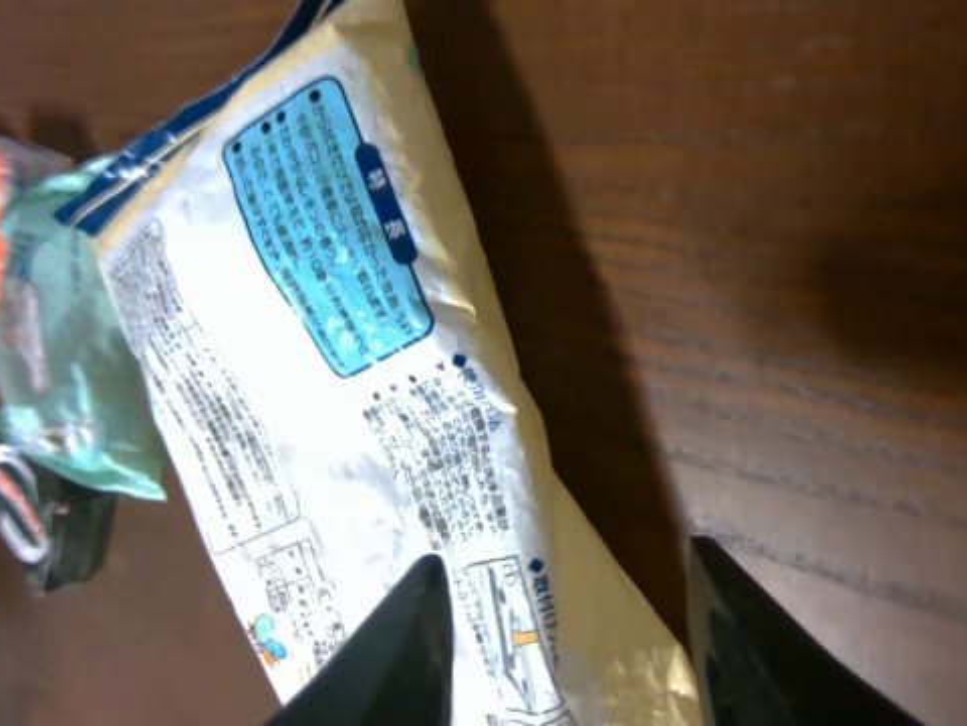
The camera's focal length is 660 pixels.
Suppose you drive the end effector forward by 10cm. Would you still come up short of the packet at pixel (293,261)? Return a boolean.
false
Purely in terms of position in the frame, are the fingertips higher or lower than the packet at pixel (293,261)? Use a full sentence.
In the frame, the fingertips appear lower than the packet at pixel (293,261).
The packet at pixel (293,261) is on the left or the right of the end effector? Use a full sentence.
Relative to my fingers, the packet at pixel (293,261) is on my left.
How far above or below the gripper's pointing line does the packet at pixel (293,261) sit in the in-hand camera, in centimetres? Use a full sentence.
For the arm to point straight at the packet at pixel (293,261), its up/down shift in the gripper's own frame is 3.2cm up.
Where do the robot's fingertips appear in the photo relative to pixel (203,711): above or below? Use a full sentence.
The robot's fingertips appear above pixel (203,711) in the photo.
